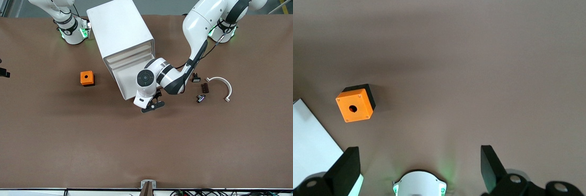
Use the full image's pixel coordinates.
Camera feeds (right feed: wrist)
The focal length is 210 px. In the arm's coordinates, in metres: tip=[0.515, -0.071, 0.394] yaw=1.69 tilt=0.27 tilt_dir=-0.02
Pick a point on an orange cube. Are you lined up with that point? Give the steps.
Orange cube: at (355, 104)
Where the gripper would land: (433, 39)
Error right in the picture ≈ -0.203 m
Error up in the picture ≈ -0.155 m
Picture right, in the arm's axes = (cos(yaw), sin(yaw)) = (cos(1.69), sin(1.69)) = (-0.119, 0.993)
Picture up, in the arm's axes = (-sin(yaw), cos(yaw)) = (-0.993, -0.119)
Move = error right × picture right + error up × picture up = -0.203 × (-0.119, 0.993) + (-0.155) × (-0.993, -0.119) = (0.178, -0.183) m
New position = tip + move = (0.515, -0.071) + (0.178, -0.183) = (0.693, -0.254) m
Distance to move = √(0.178² + (-0.183)²) = 0.255 m
Lined up (within 0.02 m)? 0.255 ≥ 0.02, so no
